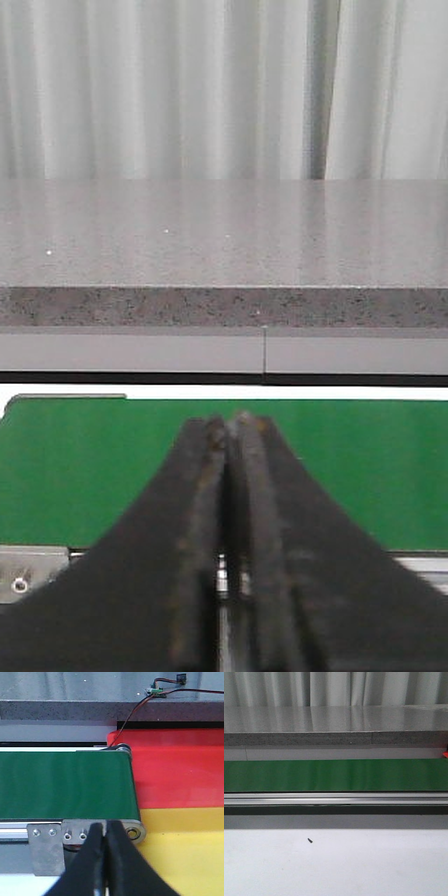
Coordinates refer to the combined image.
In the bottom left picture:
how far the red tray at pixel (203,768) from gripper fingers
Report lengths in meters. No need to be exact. 0.43 m.
